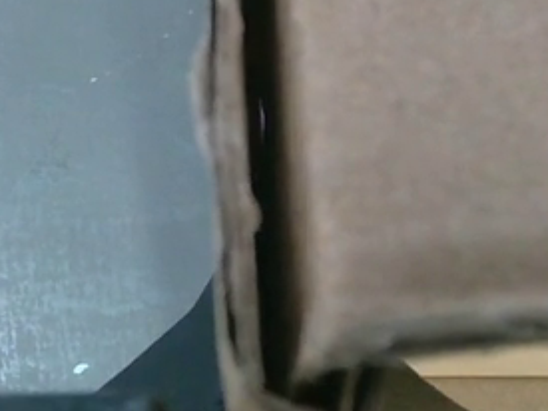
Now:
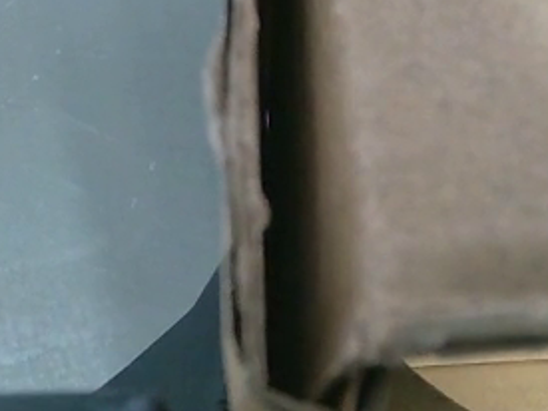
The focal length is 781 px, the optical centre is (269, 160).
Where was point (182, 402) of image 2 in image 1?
on the gripper
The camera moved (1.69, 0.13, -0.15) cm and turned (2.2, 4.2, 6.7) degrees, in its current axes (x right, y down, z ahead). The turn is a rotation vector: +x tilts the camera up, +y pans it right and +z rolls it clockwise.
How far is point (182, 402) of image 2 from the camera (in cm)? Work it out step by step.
Match in image 1: it moves with the camera, so can't triangulate
Estimated depth ≈ 7.7 cm
